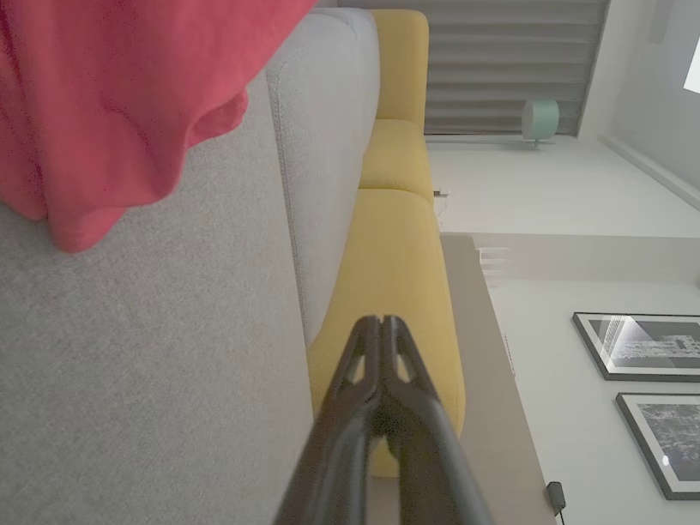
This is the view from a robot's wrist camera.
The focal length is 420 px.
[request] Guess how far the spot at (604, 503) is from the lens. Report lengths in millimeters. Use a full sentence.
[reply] From the lens, the spot at (604, 503) is about 1155 millimeters away.
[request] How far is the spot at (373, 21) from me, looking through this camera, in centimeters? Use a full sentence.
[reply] In this image, the depth of the spot at (373, 21) is roughly 237.1 centimeters.
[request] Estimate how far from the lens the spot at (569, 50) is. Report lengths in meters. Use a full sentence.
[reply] In camera coordinates, the spot at (569, 50) has a depth of 3.316 meters.
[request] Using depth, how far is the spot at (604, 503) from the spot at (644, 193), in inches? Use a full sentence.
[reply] In the real scene, the spot at (604, 503) and the spot at (644, 193) are separated by 82.1 inches, point to point.
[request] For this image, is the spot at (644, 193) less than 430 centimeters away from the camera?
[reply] Yes
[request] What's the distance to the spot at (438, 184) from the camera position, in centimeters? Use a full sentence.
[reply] The estimated depth of the spot at (438, 184) from the camera is 267.8 centimeters.
